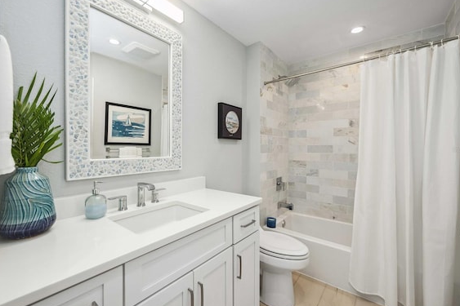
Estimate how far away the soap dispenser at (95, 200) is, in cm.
100.4
